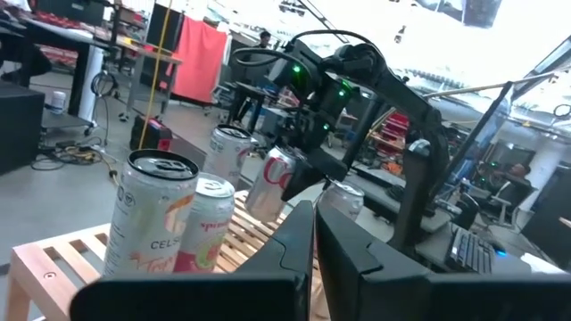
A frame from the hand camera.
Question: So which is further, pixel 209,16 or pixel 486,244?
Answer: pixel 209,16

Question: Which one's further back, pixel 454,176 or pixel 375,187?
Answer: pixel 375,187

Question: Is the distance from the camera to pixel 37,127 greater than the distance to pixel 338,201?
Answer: yes

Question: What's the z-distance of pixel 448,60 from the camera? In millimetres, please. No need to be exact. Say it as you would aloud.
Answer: four thousand five hundred forty-six millimetres

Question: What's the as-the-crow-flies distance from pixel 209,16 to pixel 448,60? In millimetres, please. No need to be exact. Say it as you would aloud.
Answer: four thousand four hundred sixty-one millimetres

